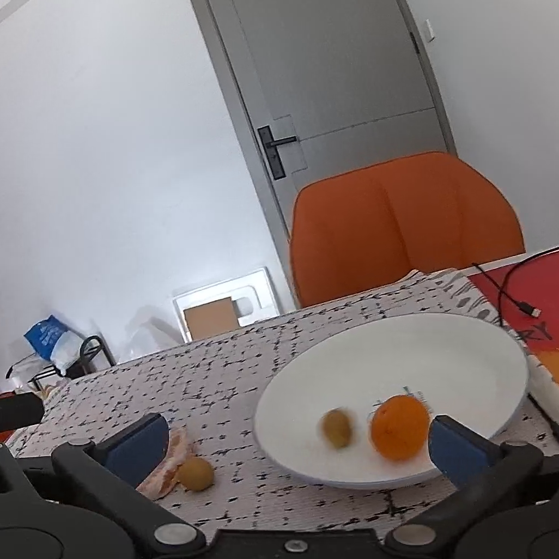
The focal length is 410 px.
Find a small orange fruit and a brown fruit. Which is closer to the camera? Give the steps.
Small orange fruit: at (400, 423), depth ≈ 25.3 cm
Brown fruit: at (198, 475), depth ≈ 29.2 cm
Depths: 25.3 < 29.2
Closer to the camera: small orange fruit
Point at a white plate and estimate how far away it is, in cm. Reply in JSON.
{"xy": [464, 367], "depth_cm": 31.3}
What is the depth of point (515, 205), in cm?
124.2
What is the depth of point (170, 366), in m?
0.553
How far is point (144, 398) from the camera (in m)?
0.479
